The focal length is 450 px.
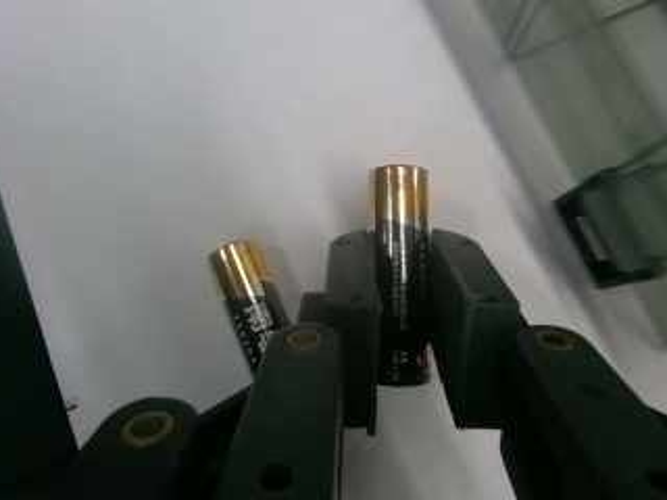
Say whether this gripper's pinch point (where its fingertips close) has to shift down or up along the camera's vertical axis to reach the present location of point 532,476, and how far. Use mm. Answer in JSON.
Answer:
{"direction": "down", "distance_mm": 26}

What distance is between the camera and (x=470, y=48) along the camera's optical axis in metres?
0.136

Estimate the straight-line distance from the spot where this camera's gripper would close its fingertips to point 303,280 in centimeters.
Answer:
2.9

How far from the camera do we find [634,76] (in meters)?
0.088

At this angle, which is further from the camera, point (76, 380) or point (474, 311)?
point (76, 380)

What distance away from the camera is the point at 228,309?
114mm

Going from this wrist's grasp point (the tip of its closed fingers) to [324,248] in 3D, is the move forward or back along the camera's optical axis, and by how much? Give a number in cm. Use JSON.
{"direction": "forward", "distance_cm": 1.8}

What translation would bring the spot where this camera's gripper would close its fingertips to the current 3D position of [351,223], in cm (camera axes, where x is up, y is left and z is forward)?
(1.4, 1.0, 1.9)

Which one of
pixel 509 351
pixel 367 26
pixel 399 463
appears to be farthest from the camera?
pixel 367 26

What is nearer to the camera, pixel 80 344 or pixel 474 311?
pixel 474 311

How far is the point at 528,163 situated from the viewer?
0.129 m

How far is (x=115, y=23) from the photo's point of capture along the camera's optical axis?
14.6 centimetres

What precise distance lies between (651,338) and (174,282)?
133 mm

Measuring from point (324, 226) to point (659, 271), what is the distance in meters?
0.083

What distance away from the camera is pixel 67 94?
0.143 metres

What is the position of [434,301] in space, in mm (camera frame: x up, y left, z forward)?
(-10, -21, 91)

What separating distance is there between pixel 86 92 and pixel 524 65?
0.131m

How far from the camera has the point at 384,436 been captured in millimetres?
120

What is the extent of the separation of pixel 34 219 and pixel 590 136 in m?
0.154

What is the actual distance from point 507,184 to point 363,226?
4.4cm

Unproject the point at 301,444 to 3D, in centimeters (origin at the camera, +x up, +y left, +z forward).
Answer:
(-2.2, 0.4, 5.2)

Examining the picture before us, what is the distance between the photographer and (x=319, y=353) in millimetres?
68

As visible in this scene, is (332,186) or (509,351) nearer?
(509,351)

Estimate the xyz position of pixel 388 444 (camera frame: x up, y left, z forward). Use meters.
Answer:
(-0.052, -0.015, 0.120)

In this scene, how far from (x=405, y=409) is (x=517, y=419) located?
0.057 metres

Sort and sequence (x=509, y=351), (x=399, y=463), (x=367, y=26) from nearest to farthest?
(x=509, y=351) < (x=399, y=463) < (x=367, y=26)

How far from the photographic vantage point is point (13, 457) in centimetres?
12.6
